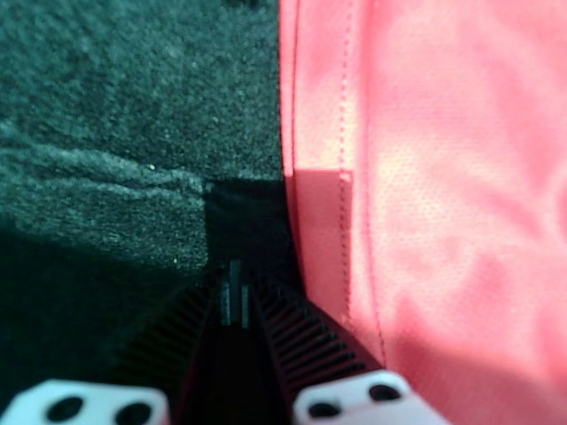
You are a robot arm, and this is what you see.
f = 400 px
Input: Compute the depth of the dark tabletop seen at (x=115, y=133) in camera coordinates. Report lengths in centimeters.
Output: Approximately 11.3 centimeters.
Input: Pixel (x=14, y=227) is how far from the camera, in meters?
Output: I'd say 0.119 meters.
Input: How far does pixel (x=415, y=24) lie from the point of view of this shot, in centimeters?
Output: The depth is 11.4 centimeters.
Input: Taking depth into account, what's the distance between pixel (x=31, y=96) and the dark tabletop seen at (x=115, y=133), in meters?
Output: Close to 0.024 meters.
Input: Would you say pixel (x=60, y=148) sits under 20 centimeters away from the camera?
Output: Yes.
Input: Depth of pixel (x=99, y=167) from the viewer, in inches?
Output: Maybe 4.5 inches.
